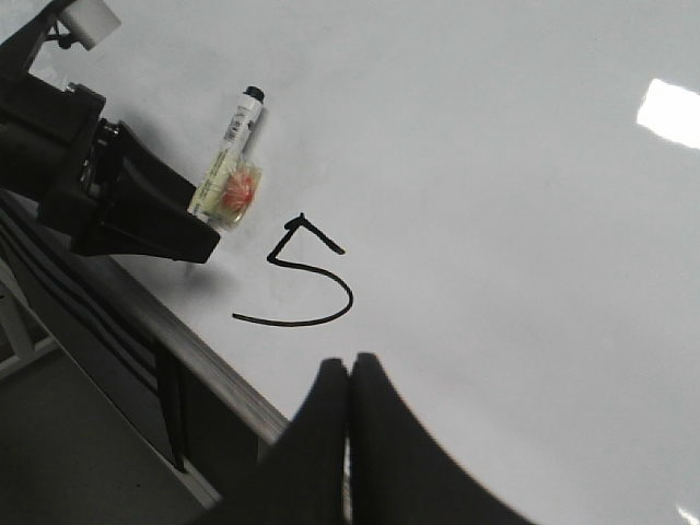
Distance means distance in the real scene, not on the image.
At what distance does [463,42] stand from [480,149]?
70 millimetres

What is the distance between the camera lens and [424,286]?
1.038ft

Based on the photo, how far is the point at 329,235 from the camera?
13.66 inches

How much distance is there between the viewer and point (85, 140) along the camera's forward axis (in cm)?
27.8

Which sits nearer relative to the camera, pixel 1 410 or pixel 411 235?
pixel 411 235

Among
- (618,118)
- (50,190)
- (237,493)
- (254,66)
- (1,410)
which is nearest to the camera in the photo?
(237,493)

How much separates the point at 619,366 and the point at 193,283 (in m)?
0.275

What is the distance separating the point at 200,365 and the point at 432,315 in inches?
6.46

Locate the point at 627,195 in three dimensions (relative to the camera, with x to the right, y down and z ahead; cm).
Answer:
(14.2, -2.9, 28.0)

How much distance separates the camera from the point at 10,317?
3.878 ft

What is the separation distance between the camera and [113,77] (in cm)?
44.8

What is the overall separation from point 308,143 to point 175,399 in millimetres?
362

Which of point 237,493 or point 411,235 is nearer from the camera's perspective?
point 237,493

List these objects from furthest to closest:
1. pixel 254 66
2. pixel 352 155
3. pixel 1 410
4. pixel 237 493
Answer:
pixel 1 410 → pixel 254 66 → pixel 352 155 → pixel 237 493

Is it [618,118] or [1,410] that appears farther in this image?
[1,410]

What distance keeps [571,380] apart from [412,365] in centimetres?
8.6

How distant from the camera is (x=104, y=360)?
667mm

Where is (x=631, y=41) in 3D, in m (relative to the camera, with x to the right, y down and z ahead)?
(0.149, -0.113, 0.291)

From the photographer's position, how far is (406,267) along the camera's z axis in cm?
32.3

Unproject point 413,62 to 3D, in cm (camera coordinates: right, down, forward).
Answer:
(3.8, -11.9, 34.1)

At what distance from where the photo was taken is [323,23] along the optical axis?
14.72 inches

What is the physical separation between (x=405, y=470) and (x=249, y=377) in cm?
30.0

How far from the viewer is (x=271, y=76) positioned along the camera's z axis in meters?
0.385
